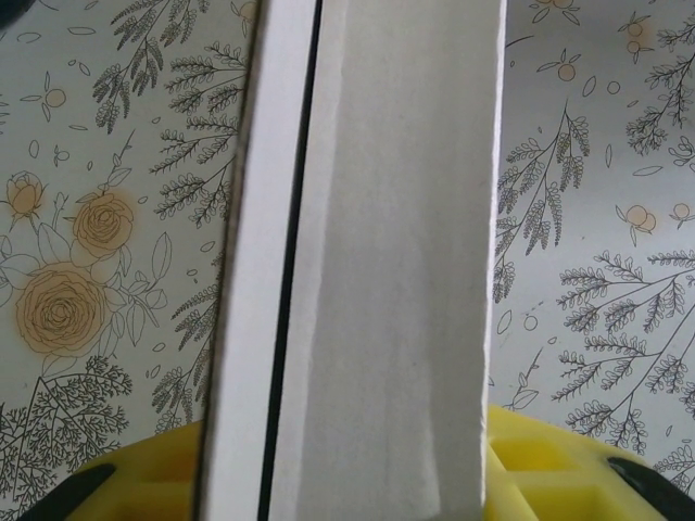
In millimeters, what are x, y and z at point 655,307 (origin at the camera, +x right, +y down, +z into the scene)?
(133, 20, 183)

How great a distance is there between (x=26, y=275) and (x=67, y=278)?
18mm

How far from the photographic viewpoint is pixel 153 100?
0.195 m

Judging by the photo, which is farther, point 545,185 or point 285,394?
point 545,185

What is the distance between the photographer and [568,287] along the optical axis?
0.604ft

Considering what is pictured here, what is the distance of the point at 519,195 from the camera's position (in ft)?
0.620

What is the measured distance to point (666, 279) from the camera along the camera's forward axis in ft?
0.605

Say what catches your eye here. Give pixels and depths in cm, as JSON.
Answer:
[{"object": "box", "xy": [391, 217], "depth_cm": 5.3}, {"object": "bench", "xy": [87, 130], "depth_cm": 19.3}]

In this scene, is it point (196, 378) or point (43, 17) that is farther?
point (43, 17)

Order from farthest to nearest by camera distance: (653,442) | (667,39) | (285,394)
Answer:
(667,39) → (653,442) → (285,394)

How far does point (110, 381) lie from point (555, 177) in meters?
0.215

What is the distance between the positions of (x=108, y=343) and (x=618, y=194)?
235 mm

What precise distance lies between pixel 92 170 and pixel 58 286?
5.4cm

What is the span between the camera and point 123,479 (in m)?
0.061

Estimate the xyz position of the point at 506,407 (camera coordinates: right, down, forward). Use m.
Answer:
(0.066, 0.062, 0.178)

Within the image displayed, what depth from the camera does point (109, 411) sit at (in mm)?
177

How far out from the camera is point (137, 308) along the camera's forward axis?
18.3 centimetres

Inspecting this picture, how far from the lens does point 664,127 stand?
0.633 ft
